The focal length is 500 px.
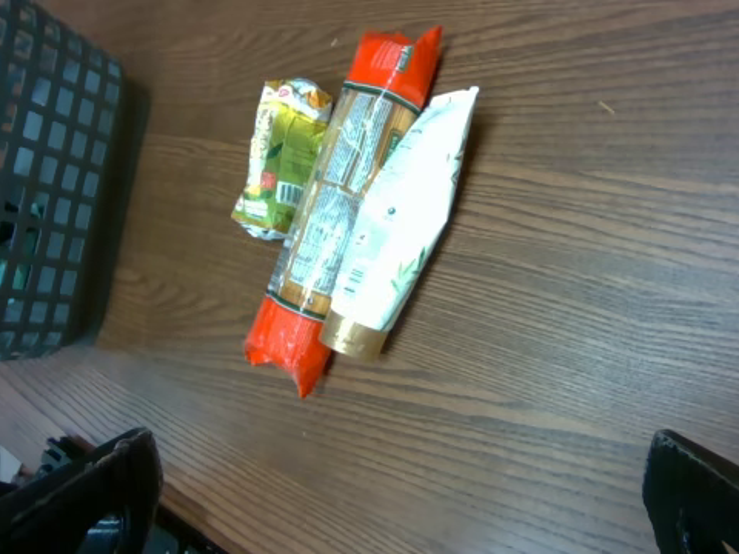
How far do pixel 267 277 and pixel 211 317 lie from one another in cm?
7.8

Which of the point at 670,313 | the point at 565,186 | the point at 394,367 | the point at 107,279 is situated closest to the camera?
the point at 670,313

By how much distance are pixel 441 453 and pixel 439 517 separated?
1.73 inches

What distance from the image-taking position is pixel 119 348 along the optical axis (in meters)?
0.576

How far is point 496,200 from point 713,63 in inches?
6.39

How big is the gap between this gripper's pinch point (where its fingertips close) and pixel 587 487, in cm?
26.4

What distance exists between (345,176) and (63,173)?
1.101 feet

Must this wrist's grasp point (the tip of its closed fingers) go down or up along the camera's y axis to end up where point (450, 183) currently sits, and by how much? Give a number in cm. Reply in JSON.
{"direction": "up", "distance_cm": 10.1}

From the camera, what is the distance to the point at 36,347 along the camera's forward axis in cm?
54.7

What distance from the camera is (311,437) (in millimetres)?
417

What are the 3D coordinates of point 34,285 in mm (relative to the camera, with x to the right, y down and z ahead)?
(-341, 9, 528)

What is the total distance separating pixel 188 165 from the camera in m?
0.566

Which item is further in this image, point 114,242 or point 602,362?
point 114,242

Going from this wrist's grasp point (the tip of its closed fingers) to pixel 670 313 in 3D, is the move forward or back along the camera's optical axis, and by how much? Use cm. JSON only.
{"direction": "forward", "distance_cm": 19.9}

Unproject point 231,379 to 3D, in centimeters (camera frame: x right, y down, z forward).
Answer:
(-12.8, 9.6, 47.6)

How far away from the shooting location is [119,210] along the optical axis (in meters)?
0.604

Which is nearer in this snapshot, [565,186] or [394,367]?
[565,186]

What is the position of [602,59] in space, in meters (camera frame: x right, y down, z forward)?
(0.166, -0.155, 0.342)

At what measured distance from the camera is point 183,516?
48.0cm

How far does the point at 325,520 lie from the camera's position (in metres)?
0.398

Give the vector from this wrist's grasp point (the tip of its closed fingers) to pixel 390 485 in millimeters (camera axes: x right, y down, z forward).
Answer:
(10, 122, 278)

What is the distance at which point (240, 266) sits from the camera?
49.6 centimetres

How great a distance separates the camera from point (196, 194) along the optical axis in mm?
550

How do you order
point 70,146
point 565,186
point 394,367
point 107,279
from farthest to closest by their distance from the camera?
point 107,279 → point 70,146 → point 394,367 → point 565,186

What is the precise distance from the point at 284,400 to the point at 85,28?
26.00 inches

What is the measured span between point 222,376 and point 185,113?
30.9cm

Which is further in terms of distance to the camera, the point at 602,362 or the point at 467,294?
the point at 467,294
